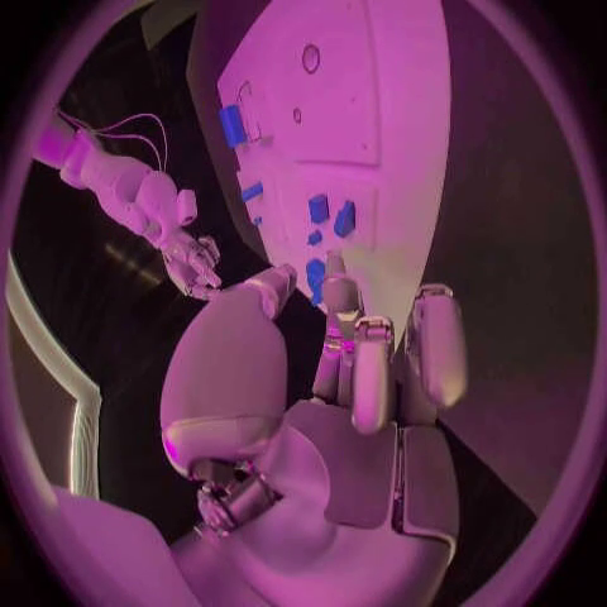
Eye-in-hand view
Pixel (381,178) is at a depth of 12.4 centimetres.
Of pixel (253,177) and pixel (256,143), the one nearer the lens is pixel (256,143).
The distance from the camera to pixel (247,143) exceeds that to pixel (324,170) by 9.0 centimetres.
Seen from the camera, pixel (441,208) lies at a depth of 9.8 centimetres.
The camera is separated from pixel (181,273) by 28.2 centimetres.
